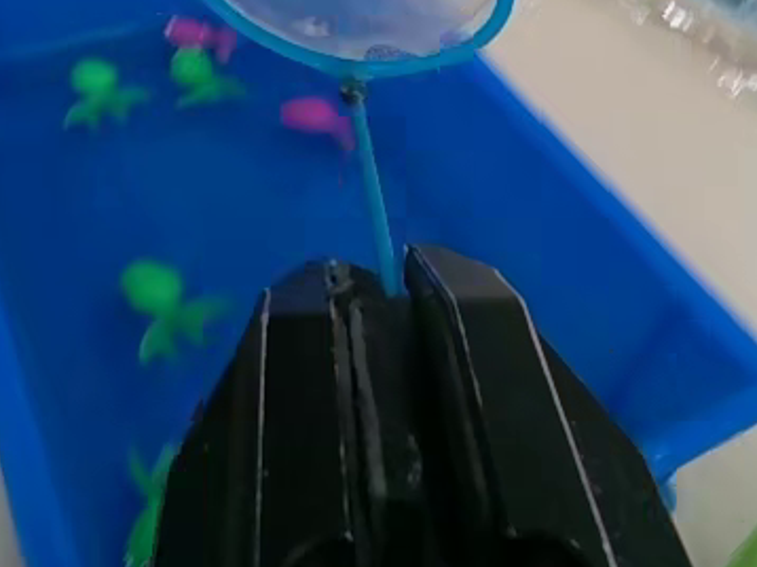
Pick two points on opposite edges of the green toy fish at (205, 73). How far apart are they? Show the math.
Actual size ≈ 2.3 cm
Endpoints: (202, 48), (210, 103)
Apparent size = √((210 − 202)² + (103 − 48)²) = 56 px
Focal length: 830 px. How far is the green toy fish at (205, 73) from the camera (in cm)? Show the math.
Depth = focal length × actual size ÷ apparent size = 830 × 2.3 ÷ 56 = 34.1 cm
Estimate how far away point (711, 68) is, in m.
0.432
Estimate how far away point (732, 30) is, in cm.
44.8
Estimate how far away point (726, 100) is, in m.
0.415
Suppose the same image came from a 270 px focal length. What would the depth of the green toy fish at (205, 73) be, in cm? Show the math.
Depth = focal length × actual size ÷ apparent size = 270 × 2.3 ÷ 56 = 11.1 cm
